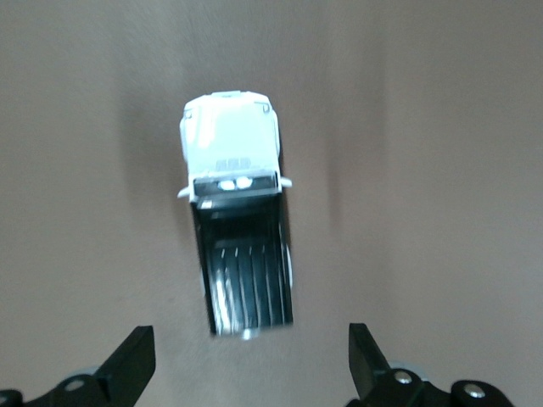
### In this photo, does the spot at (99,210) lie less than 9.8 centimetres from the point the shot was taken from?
no

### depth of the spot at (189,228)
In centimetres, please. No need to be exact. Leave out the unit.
20

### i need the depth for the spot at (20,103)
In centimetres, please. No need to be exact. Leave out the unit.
18

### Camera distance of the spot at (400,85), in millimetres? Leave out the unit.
200

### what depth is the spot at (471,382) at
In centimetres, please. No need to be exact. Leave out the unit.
10

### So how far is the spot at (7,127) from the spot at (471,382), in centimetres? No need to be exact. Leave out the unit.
24

